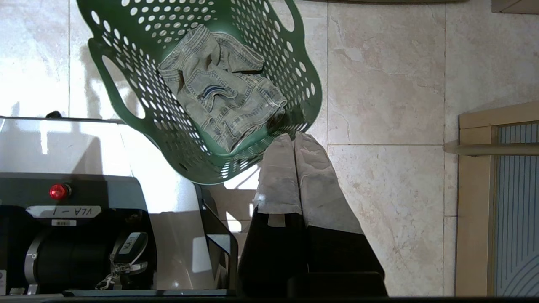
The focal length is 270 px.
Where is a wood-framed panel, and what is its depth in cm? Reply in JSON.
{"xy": [476, 168], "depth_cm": 72.0}
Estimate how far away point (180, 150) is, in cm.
48.7
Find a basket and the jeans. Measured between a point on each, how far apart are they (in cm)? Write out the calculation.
Basket: at (148, 33), depth ≈ 60.4 cm
Jeans: at (222, 97), depth ≈ 66.4 cm
Gap across the image ≈ 20.8 cm
Depth gap = 66.4 − 60.4 = 6.0 cm
Straight-line distance = √(gap across the image² + depth gap²) = √(20.8² + 6.0²) = 21.6 cm
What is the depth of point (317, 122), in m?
0.757
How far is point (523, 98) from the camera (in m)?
0.788
